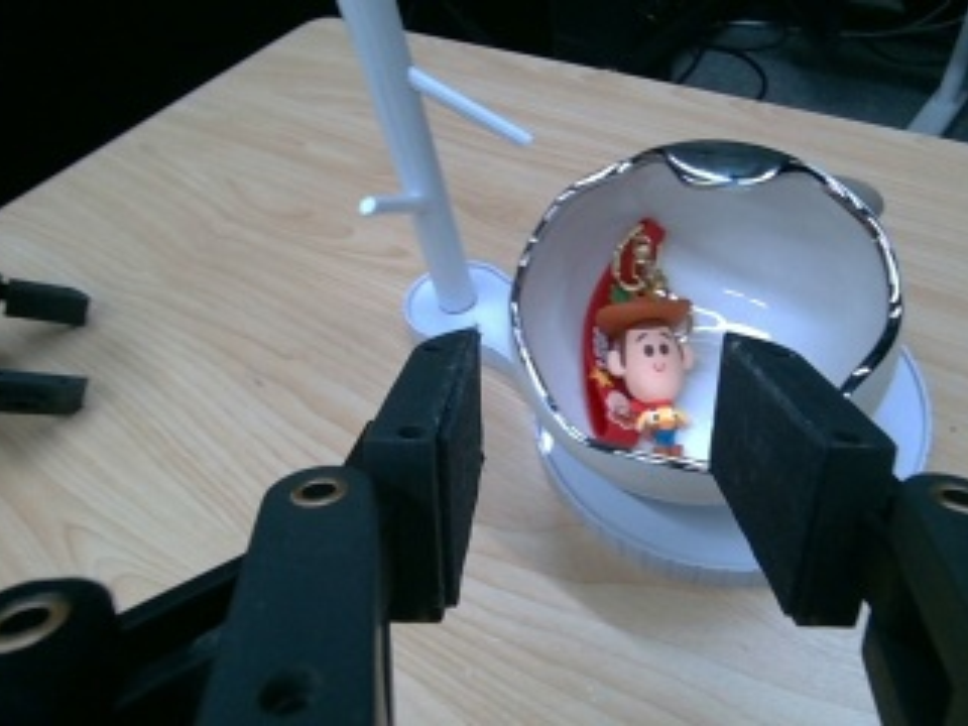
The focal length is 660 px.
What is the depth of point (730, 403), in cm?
10.4
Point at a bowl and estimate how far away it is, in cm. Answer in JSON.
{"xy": [715, 213], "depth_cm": 27.5}
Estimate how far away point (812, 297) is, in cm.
26.9
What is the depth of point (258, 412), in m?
0.338
